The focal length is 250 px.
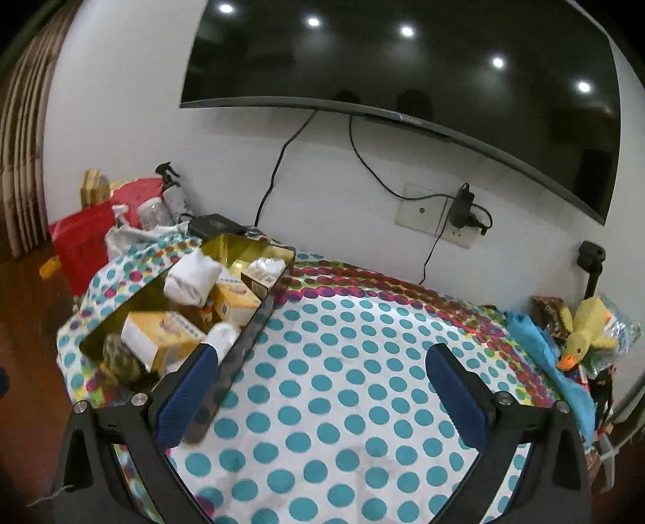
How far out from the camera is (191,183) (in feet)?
1.880

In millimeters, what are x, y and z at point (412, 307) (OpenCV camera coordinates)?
(169, 63, 438)

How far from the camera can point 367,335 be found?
354mm

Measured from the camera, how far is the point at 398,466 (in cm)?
18.1

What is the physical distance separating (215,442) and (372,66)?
52.0 cm

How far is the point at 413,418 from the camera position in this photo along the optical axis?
0.777 feet

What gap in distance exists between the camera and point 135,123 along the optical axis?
53.0 centimetres

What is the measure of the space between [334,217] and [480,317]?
1.252ft

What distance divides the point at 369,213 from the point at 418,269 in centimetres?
16.0

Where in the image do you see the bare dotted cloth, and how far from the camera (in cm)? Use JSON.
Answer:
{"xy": [343, 362], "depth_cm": 30.0}

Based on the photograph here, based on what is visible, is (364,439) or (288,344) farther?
(288,344)

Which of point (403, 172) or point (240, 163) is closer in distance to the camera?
point (403, 172)

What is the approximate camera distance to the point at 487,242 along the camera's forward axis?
0.437 meters

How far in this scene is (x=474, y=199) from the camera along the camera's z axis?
410 millimetres

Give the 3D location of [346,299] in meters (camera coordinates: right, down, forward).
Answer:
(0.044, 0.044, 0.426)

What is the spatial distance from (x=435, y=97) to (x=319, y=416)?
0.455 meters

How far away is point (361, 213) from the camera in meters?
0.494

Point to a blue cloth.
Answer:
[540, 350]

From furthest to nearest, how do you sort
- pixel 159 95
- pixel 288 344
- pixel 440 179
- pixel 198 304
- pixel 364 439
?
pixel 159 95 > pixel 440 179 > pixel 288 344 > pixel 198 304 > pixel 364 439
